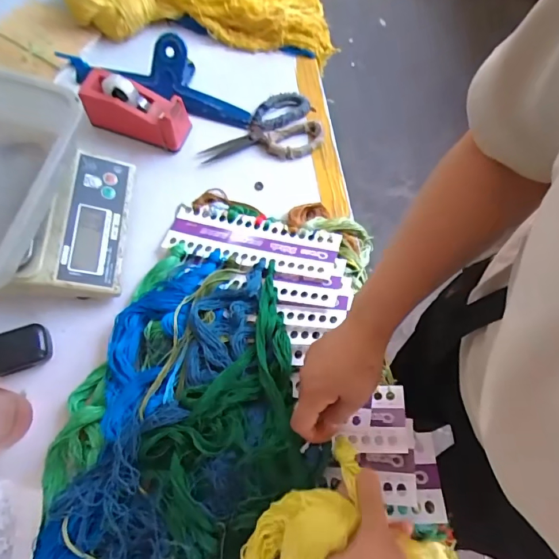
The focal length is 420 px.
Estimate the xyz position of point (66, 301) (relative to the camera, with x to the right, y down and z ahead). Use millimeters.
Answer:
(-286, 29, 562)

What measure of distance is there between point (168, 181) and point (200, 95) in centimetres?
16.0

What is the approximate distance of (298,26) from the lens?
2.426 feet

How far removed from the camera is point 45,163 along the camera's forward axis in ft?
1.80

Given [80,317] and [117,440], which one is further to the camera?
[80,317]

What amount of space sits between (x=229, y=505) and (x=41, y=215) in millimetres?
415

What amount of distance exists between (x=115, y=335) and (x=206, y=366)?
133 millimetres

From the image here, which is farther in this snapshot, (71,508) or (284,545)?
(71,508)

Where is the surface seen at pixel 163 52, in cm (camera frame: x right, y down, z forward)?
(-18.8, -36.6, 67.3)

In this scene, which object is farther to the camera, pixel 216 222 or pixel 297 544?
pixel 216 222

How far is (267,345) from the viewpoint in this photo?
49.8 centimetres

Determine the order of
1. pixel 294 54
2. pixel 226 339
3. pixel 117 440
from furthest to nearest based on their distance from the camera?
pixel 294 54 > pixel 226 339 > pixel 117 440

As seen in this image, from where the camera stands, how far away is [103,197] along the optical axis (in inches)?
22.97

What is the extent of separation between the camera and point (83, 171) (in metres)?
0.58

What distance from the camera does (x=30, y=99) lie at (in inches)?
20.84

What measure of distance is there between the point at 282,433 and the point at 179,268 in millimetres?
259

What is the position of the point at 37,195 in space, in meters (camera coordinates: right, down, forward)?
(-0.311, -0.108, 0.536)

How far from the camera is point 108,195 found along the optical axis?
588 millimetres

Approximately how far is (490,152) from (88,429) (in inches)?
19.56

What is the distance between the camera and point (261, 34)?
0.73m

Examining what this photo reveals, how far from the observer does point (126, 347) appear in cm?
52.4

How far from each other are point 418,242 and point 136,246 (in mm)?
394

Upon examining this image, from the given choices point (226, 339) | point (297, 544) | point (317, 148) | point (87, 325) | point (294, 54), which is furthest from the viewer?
point (294, 54)
